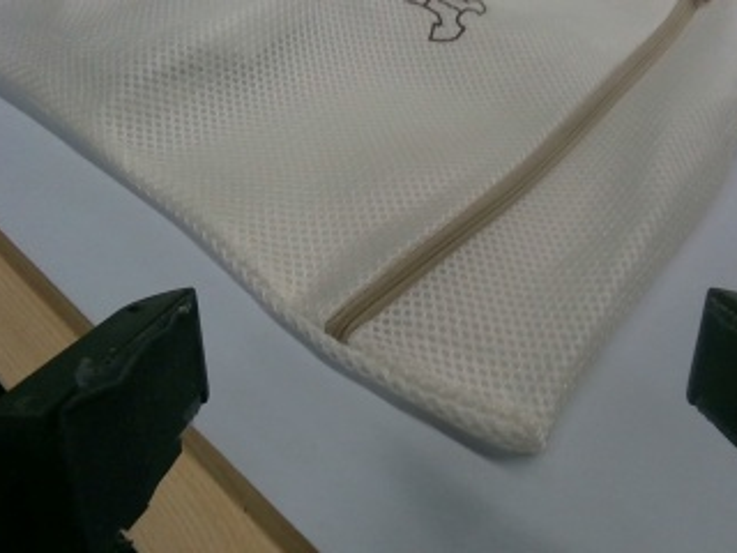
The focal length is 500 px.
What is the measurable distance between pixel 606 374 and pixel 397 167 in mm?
119

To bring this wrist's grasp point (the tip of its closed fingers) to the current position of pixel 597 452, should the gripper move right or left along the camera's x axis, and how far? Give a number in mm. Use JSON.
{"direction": "right", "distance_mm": 56}

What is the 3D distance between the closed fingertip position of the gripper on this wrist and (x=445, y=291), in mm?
70

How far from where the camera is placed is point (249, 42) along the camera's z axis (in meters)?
0.254

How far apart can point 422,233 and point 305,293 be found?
50mm

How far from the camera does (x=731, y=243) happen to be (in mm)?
203

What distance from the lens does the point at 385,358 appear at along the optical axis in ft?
0.552

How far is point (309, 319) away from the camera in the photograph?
17.8cm

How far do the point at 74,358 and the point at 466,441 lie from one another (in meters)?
0.119

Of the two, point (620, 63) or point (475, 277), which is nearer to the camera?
point (475, 277)

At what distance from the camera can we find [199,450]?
0.164 metres

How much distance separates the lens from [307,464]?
0.155m

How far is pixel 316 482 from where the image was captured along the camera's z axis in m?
0.152

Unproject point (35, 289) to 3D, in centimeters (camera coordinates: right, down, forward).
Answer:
(-13.2, 0.5, 20.7)

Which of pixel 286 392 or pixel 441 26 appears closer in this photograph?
pixel 286 392

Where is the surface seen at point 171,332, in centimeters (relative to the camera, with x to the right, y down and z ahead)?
(-3.1, 0.9, 8.1)

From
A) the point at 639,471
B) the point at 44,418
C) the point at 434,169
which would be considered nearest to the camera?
the point at 44,418

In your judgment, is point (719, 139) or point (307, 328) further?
point (719, 139)

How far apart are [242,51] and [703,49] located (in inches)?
10.08

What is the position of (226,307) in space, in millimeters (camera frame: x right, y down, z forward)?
(-52, 12, 190)

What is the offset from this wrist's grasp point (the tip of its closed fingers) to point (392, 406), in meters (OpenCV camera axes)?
(-0.008, 0.037, 0.054)

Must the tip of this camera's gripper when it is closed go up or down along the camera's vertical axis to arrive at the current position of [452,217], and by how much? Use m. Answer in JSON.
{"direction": "up", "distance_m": 0.030}

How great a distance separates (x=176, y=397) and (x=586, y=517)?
125mm

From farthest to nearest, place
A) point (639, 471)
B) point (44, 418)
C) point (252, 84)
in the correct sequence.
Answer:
point (252, 84)
point (639, 471)
point (44, 418)

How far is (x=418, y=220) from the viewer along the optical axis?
0.197 metres

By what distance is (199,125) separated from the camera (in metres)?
0.237

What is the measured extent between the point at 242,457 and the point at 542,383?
98 mm
